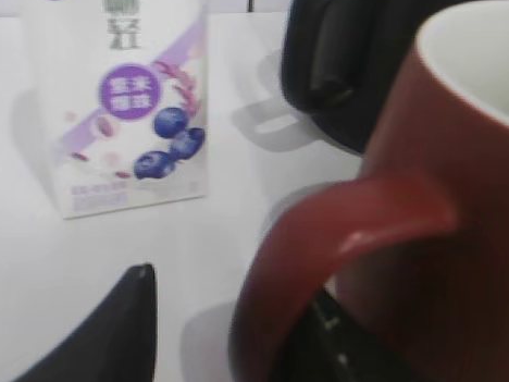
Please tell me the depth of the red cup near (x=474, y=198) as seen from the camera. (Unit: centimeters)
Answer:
9.6 centimetres
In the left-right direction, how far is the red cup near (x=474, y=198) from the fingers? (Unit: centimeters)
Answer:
right 4.6 centimetres
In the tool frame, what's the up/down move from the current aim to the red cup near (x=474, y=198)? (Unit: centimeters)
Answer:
up 3.5 centimetres
